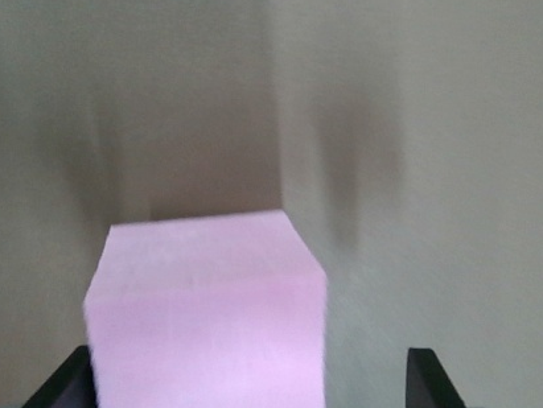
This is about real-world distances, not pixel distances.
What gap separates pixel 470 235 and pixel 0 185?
0.178 meters

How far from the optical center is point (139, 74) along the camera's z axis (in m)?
0.179

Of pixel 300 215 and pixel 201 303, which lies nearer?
pixel 201 303

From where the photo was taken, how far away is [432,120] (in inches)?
7.36

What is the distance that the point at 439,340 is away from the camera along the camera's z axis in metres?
0.212

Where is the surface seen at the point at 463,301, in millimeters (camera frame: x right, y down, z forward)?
(78, 40, 208)

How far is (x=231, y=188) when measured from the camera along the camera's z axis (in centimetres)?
19.1

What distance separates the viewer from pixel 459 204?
19.6 cm

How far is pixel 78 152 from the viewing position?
0.186 metres

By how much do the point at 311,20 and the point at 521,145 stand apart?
0.093m

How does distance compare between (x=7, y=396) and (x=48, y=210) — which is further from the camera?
(x=7, y=396)

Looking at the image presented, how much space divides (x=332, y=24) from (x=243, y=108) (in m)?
0.043

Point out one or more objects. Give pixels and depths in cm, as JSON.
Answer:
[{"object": "pink cube", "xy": [205, 350], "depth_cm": 13.4}]

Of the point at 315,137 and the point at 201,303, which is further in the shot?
the point at 315,137

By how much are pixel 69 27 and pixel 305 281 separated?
11.9 centimetres

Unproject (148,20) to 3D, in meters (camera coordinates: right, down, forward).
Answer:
(-0.042, -0.063, 0.174)

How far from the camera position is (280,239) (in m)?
0.163

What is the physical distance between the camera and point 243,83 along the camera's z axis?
18.1 centimetres
